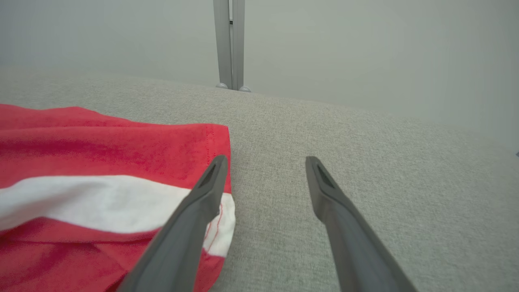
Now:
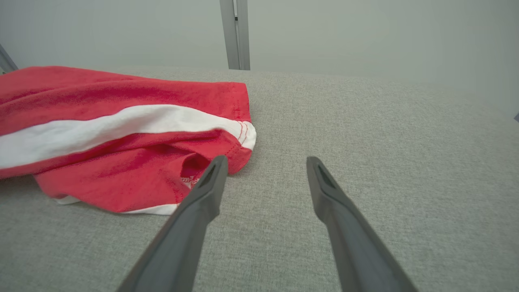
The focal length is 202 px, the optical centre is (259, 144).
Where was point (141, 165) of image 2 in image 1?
[48, 270]
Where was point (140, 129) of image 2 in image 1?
[48, 213]
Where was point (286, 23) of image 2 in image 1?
[287, 34]
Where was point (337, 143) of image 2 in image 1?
hidden
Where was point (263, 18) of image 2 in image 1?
[261, 26]
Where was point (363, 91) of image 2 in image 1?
[377, 135]
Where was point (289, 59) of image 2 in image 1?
[287, 73]
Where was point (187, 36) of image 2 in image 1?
[174, 37]
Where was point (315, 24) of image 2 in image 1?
[319, 39]
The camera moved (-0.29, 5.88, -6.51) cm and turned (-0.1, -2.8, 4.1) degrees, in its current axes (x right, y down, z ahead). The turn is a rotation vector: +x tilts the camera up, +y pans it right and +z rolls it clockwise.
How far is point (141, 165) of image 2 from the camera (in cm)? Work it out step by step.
Same point in image 1: (48, 270)
Lens distortion: too large to triangulate
Depth by eye ≈ 17.3 cm
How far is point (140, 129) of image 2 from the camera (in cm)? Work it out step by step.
Same point in image 1: (48, 213)
Lens distortion: too large to triangulate
Depth by eye ≈ 17.3 cm
